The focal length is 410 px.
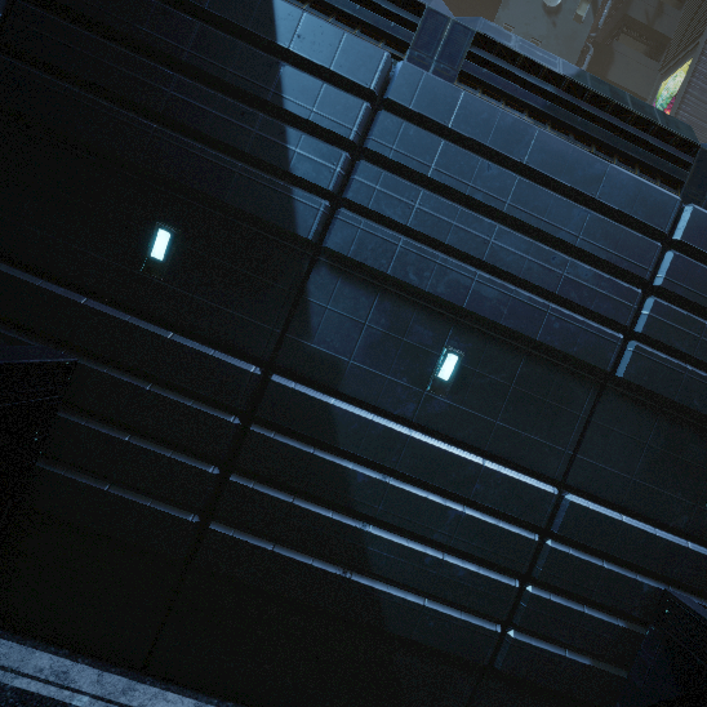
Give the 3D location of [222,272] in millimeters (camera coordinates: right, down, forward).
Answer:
(-2291, -1410, 7490)

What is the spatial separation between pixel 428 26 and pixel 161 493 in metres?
9.71

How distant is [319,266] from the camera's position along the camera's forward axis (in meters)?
7.54

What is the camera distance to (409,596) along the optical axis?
744cm

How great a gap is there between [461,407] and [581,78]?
6.98 metres

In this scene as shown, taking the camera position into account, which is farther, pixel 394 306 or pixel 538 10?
pixel 538 10

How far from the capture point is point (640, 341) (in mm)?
7724

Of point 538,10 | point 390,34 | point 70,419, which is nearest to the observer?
point 70,419

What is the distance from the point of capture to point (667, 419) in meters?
7.75

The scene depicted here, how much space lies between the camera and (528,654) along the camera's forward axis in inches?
294

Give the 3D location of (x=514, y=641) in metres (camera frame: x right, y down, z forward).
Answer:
(3.05, 5.47, 7.47)

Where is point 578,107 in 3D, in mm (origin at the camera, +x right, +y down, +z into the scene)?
(4381, -4758, 7941)

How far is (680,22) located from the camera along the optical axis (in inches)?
852

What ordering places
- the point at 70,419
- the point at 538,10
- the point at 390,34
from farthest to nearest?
the point at 538,10 → the point at 390,34 → the point at 70,419

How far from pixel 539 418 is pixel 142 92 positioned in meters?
9.00

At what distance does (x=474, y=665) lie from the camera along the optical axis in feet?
25.1

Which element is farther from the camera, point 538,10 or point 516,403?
point 538,10

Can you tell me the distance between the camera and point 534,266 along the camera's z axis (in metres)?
7.44

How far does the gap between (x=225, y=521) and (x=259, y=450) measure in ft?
4.94

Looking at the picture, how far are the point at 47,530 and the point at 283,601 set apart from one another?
4.31 metres

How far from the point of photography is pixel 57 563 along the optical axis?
7429 mm

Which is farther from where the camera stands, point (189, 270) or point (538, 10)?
point (538, 10)

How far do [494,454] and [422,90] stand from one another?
22.3 ft
